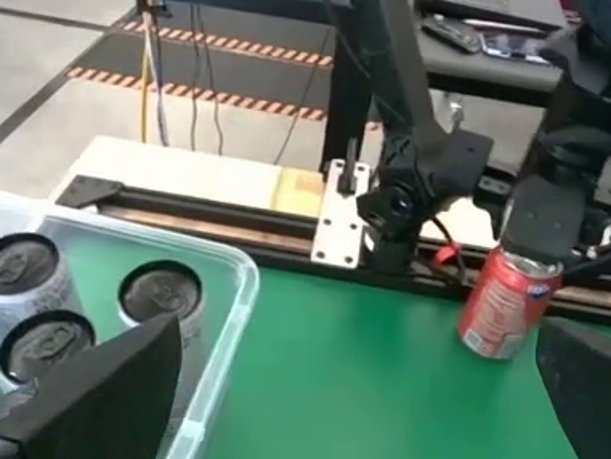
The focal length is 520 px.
Of the two, the spot at pixel (451, 175) and the spot at pixel (427, 34), which is closest to the camera?
Answer: The spot at pixel (451, 175).
What's the length of the vector from the spot at pixel (451, 175) to the spot at pixel (194, 56) (centimetres)? Don't use digits.
Answer: Two hundred forty-nine centimetres.
Distance of the spot at pixel (63, 85) from the lens (centimetres)? Don't use digits.
Answer: Two hundred forty-nine centimetres.
